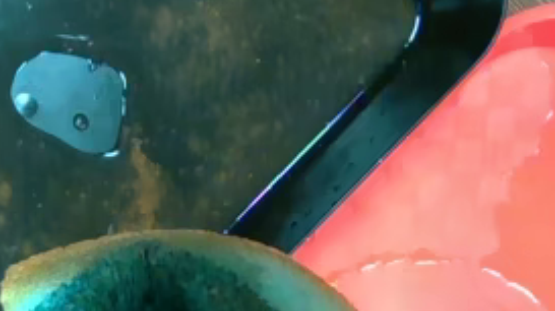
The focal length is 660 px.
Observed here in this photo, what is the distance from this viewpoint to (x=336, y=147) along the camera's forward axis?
24.5 cm

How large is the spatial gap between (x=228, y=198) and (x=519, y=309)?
0.133 metres

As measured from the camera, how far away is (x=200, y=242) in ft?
0.260

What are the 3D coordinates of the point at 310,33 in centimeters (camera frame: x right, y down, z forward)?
(1.0, -4.3, 24.8)

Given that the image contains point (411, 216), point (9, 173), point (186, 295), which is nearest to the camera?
point (186, 295)

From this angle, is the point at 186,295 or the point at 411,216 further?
the point at 411,216

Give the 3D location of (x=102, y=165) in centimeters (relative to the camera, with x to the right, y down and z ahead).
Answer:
(-6.3, 0.4, 23.3)

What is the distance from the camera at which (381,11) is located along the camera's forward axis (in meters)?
0.254

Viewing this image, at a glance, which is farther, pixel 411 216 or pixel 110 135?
pixel 411 216

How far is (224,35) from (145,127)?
0.043 meters

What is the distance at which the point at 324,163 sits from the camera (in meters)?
0.243

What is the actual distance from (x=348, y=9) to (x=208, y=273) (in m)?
0.190

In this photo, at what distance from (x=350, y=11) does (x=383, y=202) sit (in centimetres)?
7.3

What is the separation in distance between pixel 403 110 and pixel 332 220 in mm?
51

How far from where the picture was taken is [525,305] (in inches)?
11.25

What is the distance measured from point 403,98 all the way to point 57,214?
129 millimetres

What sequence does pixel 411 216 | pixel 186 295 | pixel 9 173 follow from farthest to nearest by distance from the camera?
pixel 411 216, pixel 9 173, pixel 186 295

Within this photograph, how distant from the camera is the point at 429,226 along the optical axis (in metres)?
0.270

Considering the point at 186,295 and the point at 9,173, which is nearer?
the point at 186,295

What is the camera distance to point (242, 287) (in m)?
0.074

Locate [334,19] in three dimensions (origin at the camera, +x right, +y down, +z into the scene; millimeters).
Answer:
(19, -48, 250)

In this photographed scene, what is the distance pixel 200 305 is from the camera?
72 mm

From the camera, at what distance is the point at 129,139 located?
0.769 feet
